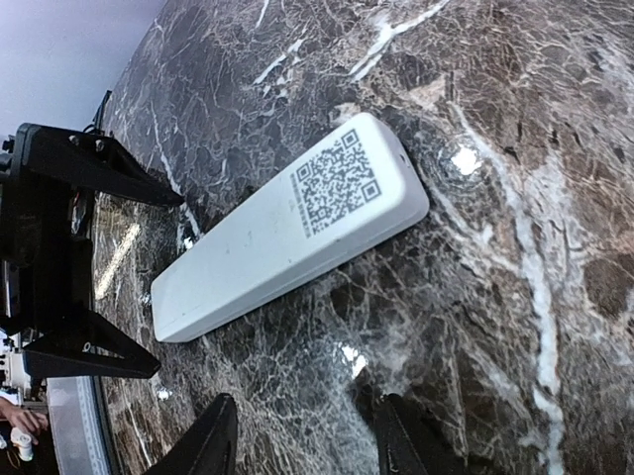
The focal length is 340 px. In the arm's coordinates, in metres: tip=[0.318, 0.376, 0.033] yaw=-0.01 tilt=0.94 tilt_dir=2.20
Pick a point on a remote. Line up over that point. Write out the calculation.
Remote: pixel (287, 233)
Going straight down, the gripper lands at: (346, 399)
Gap right in the image: about -0.007 m
Gap up in the image: about 0.057 m
Image right, in the arm's axes = (cos(yaw), sin(yaw)) = (cos(-0.01), sin(-0.01)) = (1.000, -0.010)
Image up, in the arm's axes = (-sin(yaw), cos(yaw)) = (0.010, 1.000)
Move = gap right * image right + gap up * image up = -0.007 * (1.000, -0.010) + 0.057 * (0.010, 1.000) = (-0.006, 0.057) m
New position = tip + move = (0.318, 0.376) + (-0.006, 0.057) = (0.312, 0.433) m
Distance to move = sqrt((-0.006)^2 + 0.057^2) = 0.057 m
Already lined up (within 0.02 m)? 0.057 >= 0.02, so no
